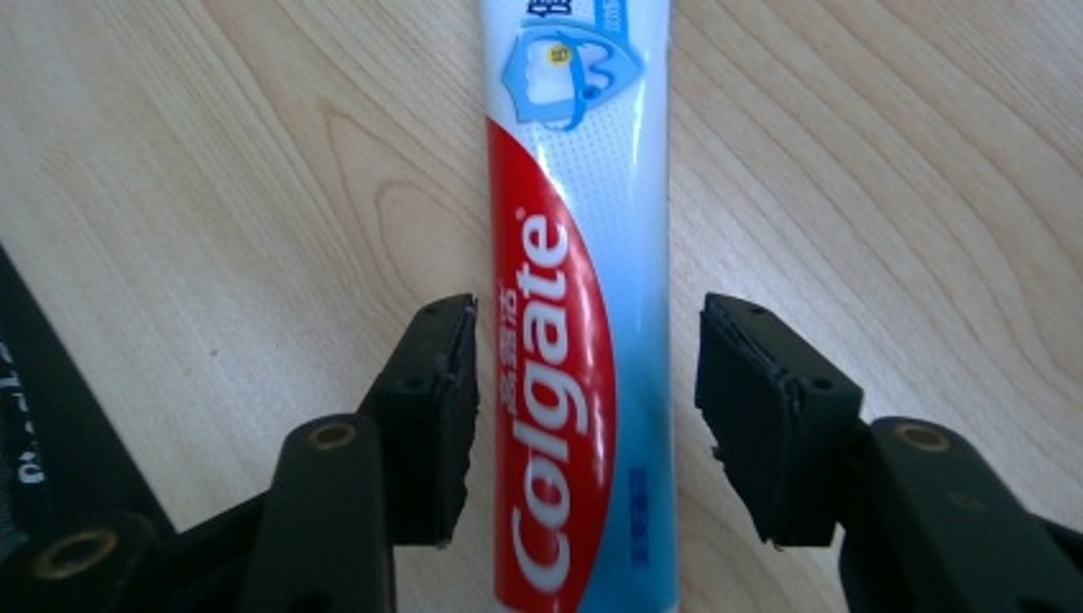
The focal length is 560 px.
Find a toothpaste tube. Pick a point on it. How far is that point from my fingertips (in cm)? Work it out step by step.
Where the fingertips would meet: pixel (584, 338), depth ~ 11.2 cm
Toothpaste tube: pixel (583, 552), depth ~ 11.1 cm
Ahead = object depth - fingertip depth = 11.1 - 11.2 = -0.1 cm
Right of the fingertips ~ 0.0 cm
Down from the fingertips ~ 4.3 cm
Distance = sqrt(ahead**2 + right**2 + down**2) = sqrt((-0.1)**2 + 0.0**2 + 4.3**2) = 4.3 cm
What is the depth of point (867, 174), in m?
0.141
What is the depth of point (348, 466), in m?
0.062
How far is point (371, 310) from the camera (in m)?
0.150
